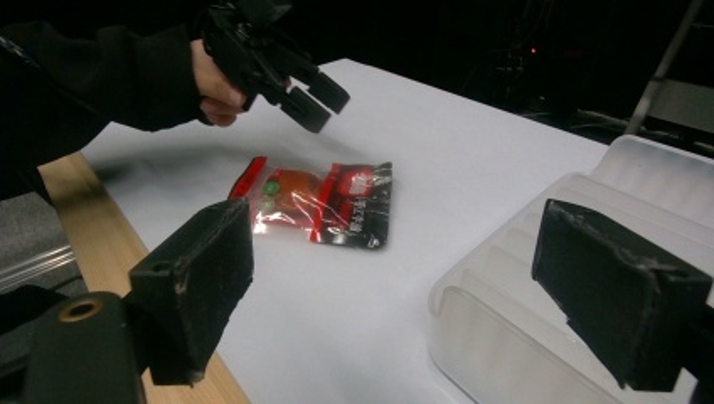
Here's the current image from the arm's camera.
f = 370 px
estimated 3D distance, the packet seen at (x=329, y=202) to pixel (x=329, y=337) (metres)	0.130
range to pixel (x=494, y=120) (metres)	0.526
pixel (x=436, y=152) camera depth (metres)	0.453
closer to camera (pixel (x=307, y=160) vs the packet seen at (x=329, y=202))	packet seen at (x=329, y=202)
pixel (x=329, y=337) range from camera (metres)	0.251
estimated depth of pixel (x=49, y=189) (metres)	0.417
